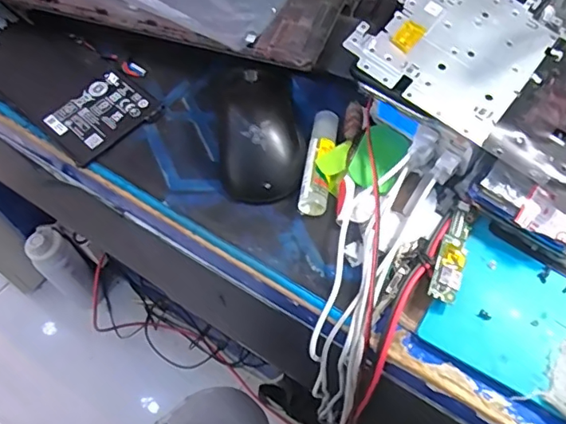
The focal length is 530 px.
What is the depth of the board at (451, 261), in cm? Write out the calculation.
Edge pixels: (464, 210), (440, 301)
Physical span ~ 6.3 cm
Apparent span = sqrt((464 - 440)**2 + (301 - 210)**2) = 94 px
Depth = focal length * physical span / apparent span = 530 * 6.3 / 94 = 35.5 cm
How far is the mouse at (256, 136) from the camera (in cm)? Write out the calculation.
Edge pixels: (260, 68), (264, 203)
Physical span ~ 10.4 cm
Apparent span = sqrt((264 - 260)**2 + (203 - 68)**2) = 135 px
Depth = focal length * physical span / apparent span = 530 * 10.4 / 135 = 40.8 cm
